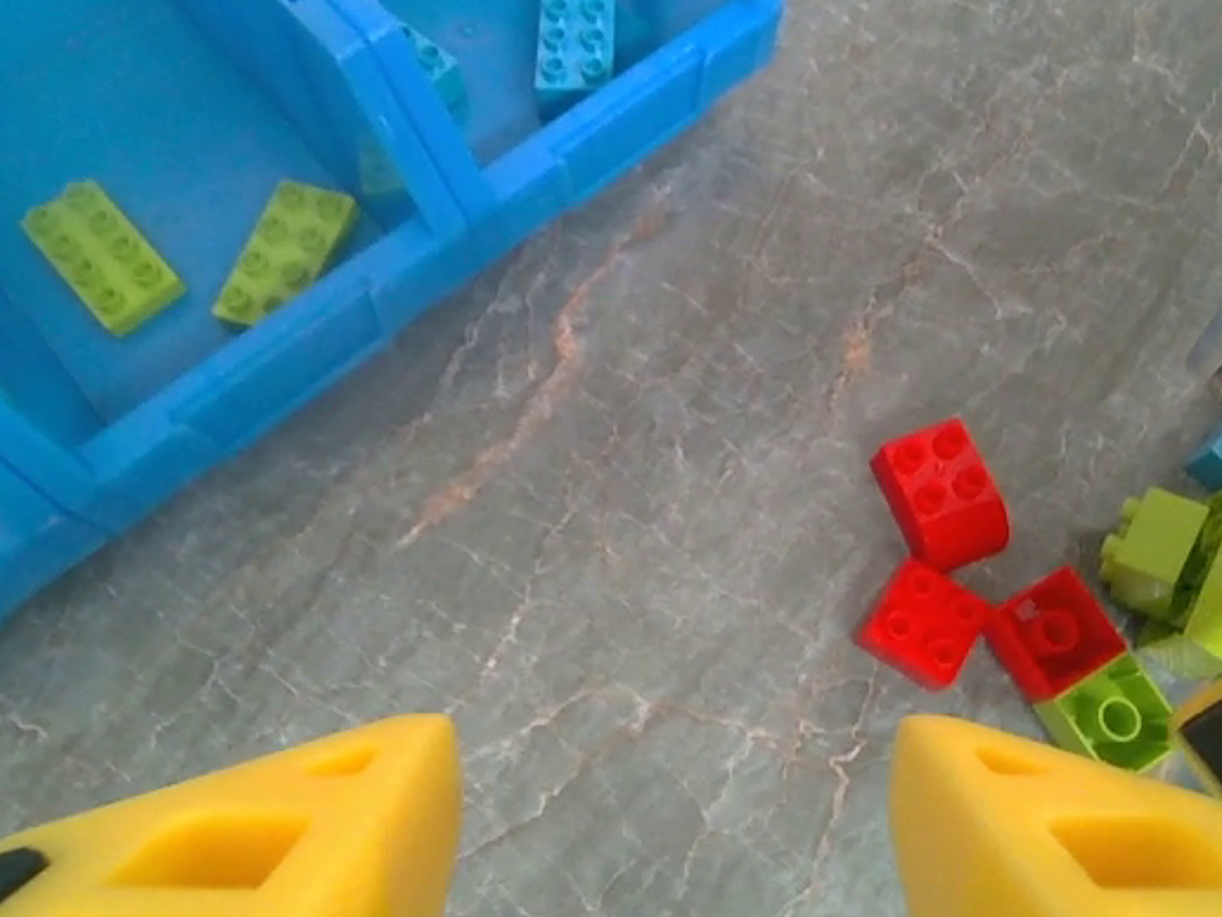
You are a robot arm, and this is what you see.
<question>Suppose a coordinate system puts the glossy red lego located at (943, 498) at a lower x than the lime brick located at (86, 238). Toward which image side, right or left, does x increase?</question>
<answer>left</answer>
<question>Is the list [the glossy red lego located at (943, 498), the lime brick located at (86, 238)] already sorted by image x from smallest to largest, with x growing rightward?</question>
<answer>no</answer>
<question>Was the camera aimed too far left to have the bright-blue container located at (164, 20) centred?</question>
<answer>no</answer>
